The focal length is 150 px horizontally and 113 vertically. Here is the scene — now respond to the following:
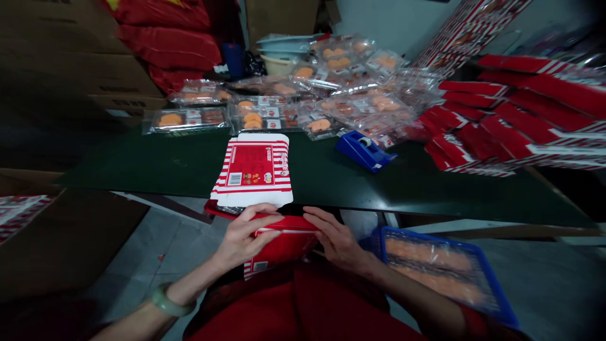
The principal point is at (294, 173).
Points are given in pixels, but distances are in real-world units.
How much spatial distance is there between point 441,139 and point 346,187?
1.188 ft

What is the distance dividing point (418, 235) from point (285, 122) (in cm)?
97.0

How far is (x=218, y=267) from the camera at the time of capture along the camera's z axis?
0.685ft

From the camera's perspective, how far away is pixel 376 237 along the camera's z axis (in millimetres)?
790

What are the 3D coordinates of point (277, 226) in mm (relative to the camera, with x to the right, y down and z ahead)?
(-25, 106, 226)

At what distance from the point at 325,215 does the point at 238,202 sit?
16.2 cm

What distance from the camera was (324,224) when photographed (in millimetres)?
231

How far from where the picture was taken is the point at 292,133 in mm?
468

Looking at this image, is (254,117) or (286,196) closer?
(286,196)

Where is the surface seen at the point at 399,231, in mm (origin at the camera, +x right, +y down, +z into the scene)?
(541, 403, 775)

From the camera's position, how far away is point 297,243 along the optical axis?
26.4 centimetres

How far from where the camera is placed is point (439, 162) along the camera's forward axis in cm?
44.6

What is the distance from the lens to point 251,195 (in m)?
0.305

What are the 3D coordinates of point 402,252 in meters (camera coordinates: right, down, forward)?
(0.530, 0.517, 0.734)

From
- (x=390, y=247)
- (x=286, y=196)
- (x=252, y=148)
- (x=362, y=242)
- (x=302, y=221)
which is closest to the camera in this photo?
(x=302, y=221)

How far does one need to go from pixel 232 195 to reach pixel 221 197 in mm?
21

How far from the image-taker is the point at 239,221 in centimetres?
22.8

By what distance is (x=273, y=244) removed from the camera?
0.833 feet

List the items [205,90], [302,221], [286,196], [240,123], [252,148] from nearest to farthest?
[302,221]
[286,196]
[252,148]
[240,123]
[205,90]

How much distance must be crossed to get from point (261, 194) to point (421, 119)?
64.2 centimetres

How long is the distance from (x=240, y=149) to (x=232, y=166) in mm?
76

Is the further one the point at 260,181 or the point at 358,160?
the point at 358,160

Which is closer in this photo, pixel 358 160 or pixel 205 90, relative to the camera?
pixel 358 160
